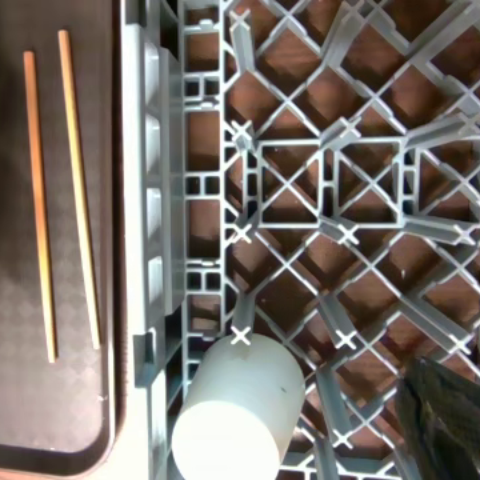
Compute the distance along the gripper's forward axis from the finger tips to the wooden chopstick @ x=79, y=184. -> 0.240 meters
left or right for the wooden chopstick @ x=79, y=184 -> left
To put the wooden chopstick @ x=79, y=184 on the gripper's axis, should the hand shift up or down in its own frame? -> down
